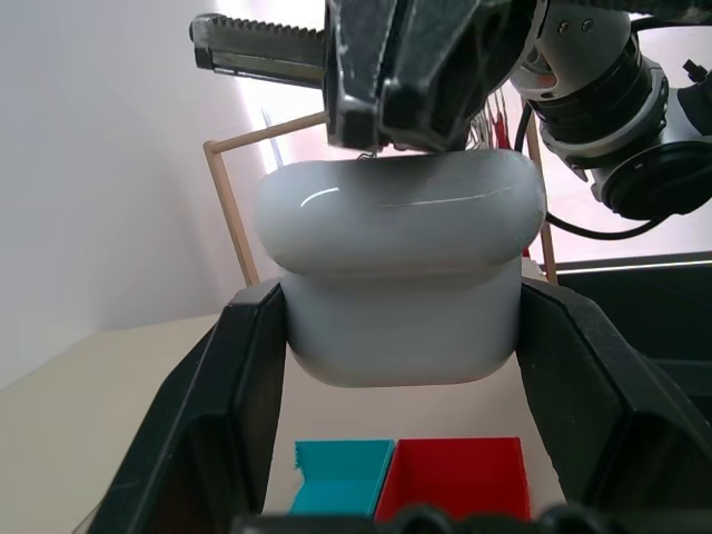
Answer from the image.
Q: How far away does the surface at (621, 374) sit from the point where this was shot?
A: 6.1 centimeters or so.
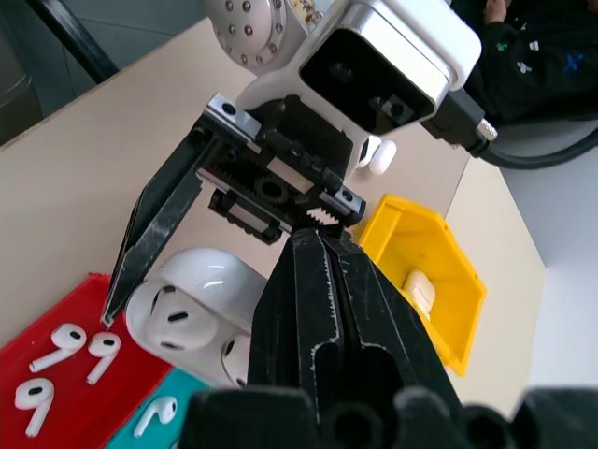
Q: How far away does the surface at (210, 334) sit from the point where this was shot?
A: 10.4 centimeters or so.
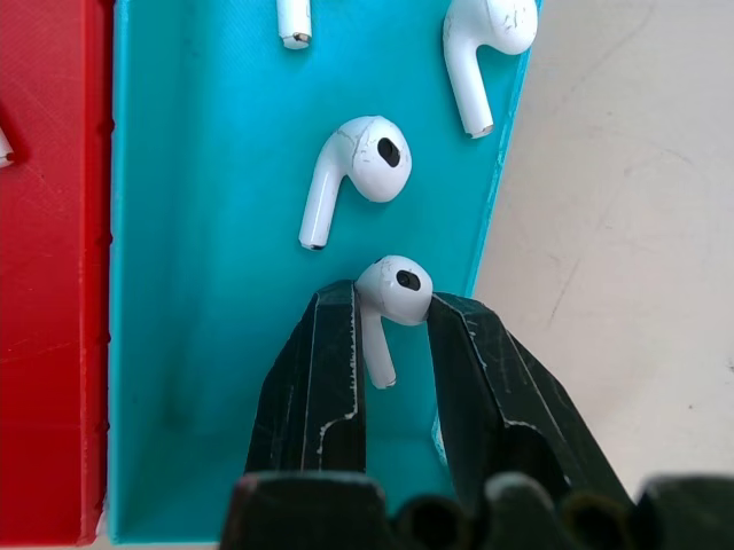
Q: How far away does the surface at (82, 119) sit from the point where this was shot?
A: 6.3 centimeters or so.
